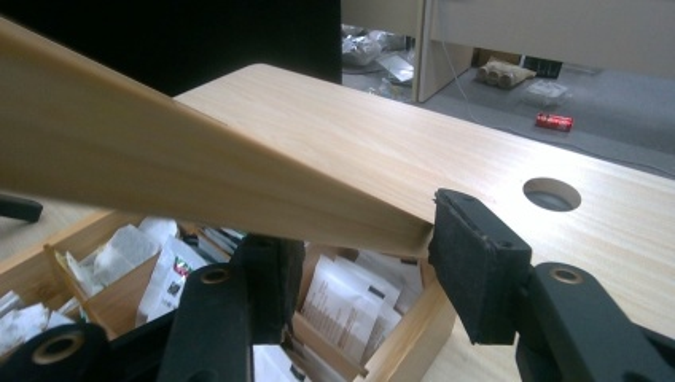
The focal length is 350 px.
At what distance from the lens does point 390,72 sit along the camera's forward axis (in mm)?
2006

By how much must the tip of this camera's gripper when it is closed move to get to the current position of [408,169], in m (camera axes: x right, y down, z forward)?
(0.068, -0.030, 0.261)

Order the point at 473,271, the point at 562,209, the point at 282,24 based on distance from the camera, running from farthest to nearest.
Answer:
the point at 282,24 → the point at 562,209 → the point at 473,271

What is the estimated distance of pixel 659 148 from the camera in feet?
4.46

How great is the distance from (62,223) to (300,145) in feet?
0.86

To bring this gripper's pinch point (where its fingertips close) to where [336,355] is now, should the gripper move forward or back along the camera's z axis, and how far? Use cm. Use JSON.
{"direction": "forward", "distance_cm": 4.9}

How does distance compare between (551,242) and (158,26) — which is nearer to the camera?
(551,242)

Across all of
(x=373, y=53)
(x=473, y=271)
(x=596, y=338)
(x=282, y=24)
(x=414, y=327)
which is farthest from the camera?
(x=373, y=53)

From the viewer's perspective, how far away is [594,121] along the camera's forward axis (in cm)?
153.3

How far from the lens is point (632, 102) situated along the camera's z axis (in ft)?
5.35

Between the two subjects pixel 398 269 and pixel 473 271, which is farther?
pixel 398 269

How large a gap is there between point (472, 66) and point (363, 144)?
1899 mm

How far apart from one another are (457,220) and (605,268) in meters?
0.26

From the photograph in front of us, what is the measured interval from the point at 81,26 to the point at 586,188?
1.00 metres

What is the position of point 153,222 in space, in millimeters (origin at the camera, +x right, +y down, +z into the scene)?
(-129, 22, 243)

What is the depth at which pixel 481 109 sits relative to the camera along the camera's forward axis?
66.11 inches

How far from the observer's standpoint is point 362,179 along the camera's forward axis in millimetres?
366

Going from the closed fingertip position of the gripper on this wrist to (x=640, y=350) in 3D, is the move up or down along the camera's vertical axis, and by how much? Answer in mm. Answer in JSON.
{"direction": "down", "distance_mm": 16}

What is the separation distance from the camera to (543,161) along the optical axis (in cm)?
36.7

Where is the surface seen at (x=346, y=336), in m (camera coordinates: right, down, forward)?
(0.005, 0.083, 0.197)

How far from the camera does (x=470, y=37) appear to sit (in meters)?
1.45

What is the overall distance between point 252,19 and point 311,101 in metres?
0.72

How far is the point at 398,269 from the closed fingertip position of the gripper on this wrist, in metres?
0.10

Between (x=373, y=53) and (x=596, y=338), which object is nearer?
(x=596, y=338)

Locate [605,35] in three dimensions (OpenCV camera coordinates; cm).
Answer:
(91.7, -53.0, 117.2)

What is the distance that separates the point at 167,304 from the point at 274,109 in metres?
0.35

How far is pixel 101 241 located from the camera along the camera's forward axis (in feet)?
0.80
